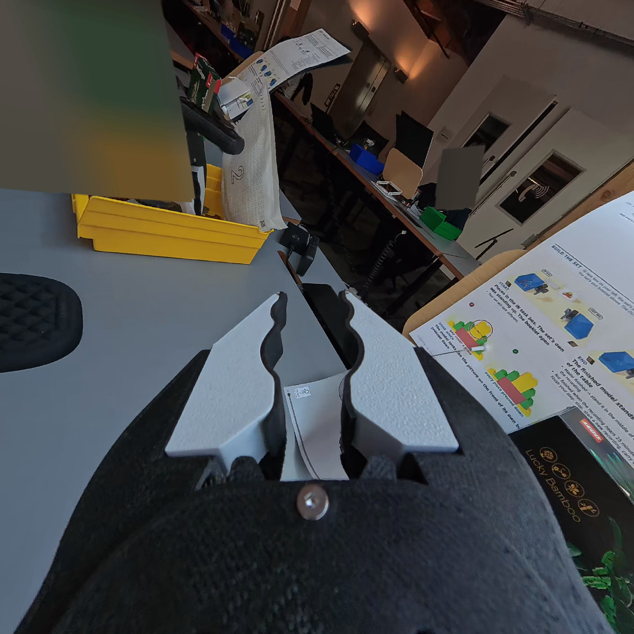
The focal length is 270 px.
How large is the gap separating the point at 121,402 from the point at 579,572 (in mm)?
456

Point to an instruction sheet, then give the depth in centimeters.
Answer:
[548, 326], 35.6 centimeters

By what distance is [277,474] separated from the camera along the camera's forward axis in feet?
1.086

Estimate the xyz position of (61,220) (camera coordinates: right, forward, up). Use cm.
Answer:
(-39.9, 41.5, 15.1)

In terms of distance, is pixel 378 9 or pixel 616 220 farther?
pixel 378 9

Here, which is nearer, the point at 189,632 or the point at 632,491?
the point at 189,632

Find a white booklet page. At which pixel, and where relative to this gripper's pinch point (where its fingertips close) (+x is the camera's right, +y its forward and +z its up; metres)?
(315, 429), offset (0.000, 0.229, -0.174)

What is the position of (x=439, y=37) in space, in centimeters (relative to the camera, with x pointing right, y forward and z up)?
(220.2, 478.8, 503.2)

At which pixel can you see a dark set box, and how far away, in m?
[583, 508], 0.218 m

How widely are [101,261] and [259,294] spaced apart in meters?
0.252

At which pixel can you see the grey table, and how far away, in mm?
[154,308], 398 mm

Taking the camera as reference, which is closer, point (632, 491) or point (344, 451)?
point (632, 491)

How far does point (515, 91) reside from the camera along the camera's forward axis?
3647 mm

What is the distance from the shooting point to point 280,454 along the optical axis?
0.347 meters

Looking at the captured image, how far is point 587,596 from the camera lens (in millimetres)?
43

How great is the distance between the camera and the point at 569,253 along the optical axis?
0.358 m

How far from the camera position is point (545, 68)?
3412 mm

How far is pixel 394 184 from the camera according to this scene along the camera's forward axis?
2058 millimetres

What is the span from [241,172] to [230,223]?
5.08 inches

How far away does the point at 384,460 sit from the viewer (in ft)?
0.197
